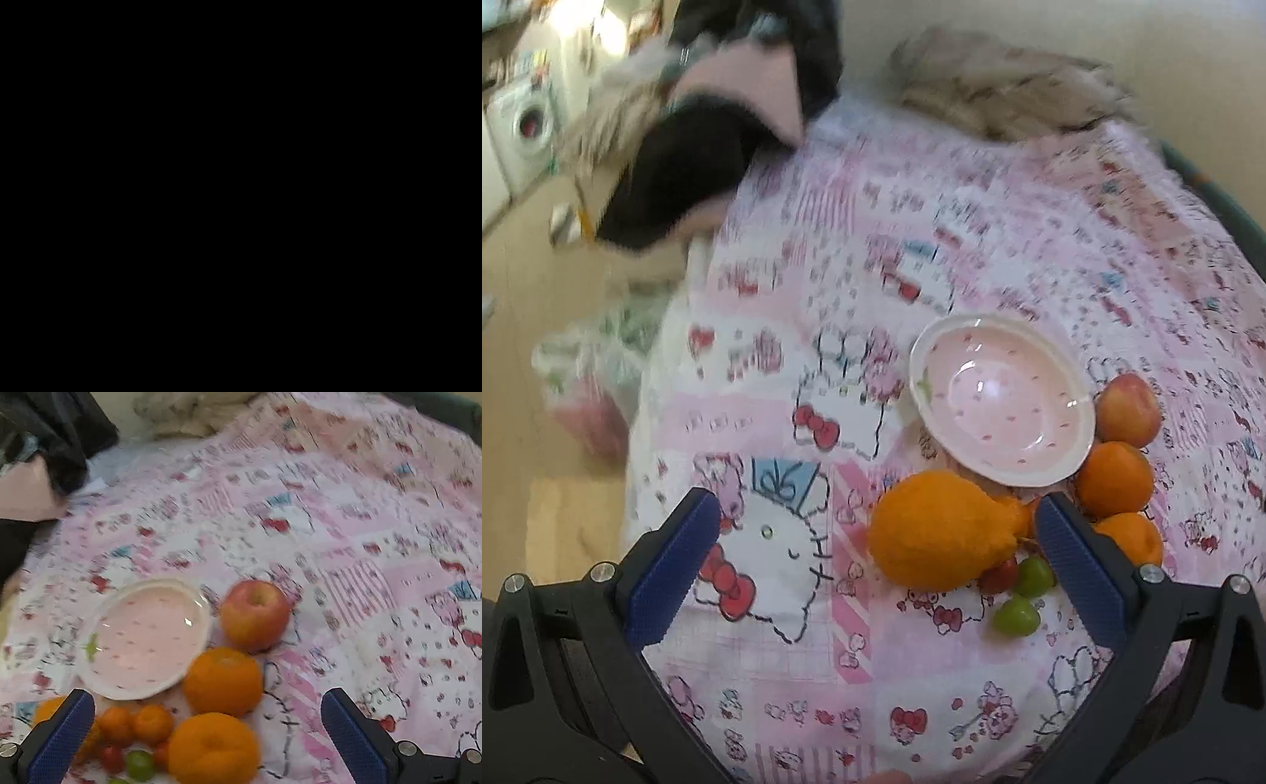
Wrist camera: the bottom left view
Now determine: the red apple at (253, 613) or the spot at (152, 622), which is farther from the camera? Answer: the spot at (152, 622)
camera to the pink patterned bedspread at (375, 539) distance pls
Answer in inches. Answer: 16.1 inches
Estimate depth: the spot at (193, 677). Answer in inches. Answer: 10.1 inches
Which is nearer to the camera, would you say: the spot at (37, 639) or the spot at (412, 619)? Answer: the spot at (412, 619)
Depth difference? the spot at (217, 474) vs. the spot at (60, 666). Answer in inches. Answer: 11.9 inches
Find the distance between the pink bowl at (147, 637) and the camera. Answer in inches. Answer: 14.4 inches
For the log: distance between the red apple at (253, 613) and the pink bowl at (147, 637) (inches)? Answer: 6.5 inches
